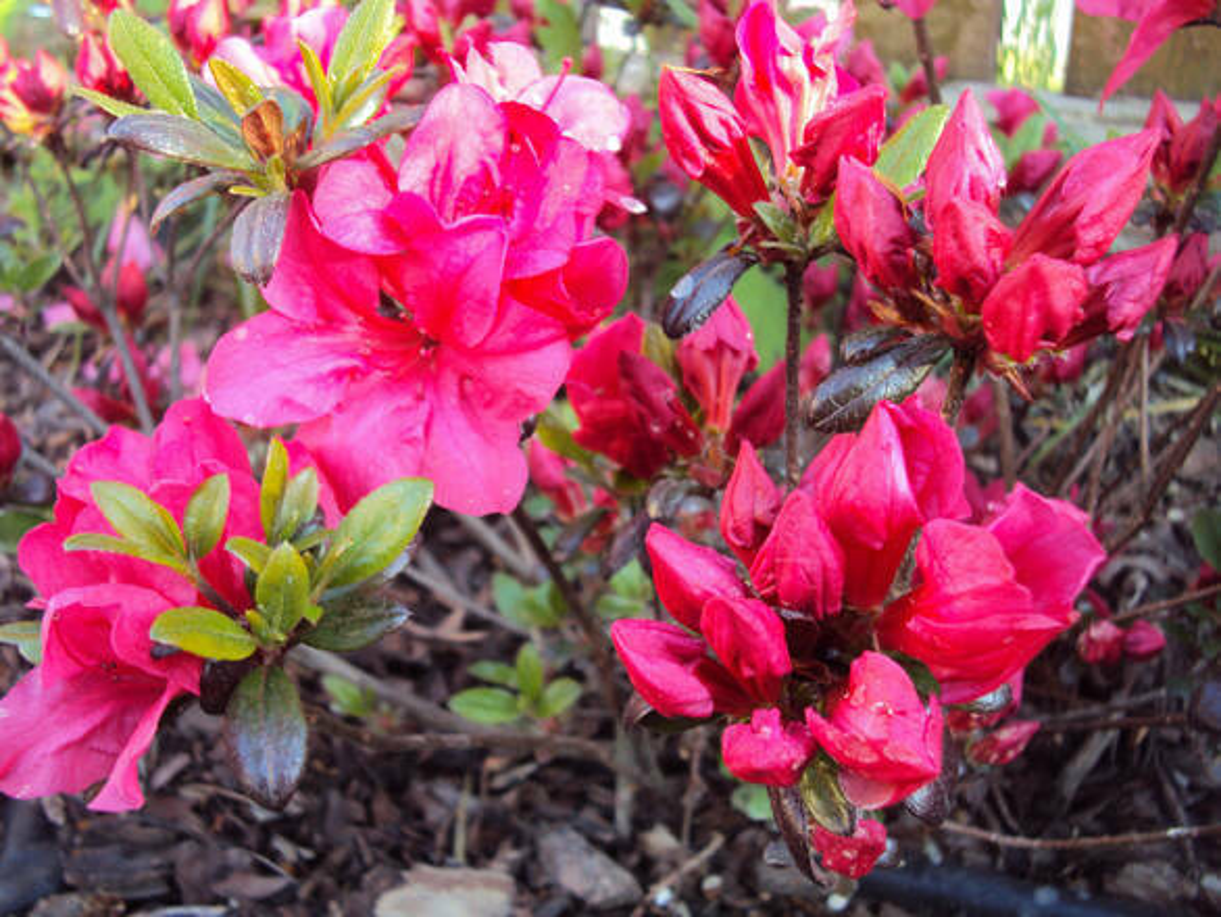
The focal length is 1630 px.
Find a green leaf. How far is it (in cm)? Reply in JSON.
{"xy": [180, 140], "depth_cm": 29.8}
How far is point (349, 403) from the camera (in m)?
0.321
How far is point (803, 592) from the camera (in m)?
0.295
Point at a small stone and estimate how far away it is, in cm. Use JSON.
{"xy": [586, 870], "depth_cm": 46.2}
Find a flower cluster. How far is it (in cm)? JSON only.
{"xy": [855, 607], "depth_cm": 30.7}
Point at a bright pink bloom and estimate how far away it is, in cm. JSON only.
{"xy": [394, 365], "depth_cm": 32.7}
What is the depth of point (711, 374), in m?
0.373
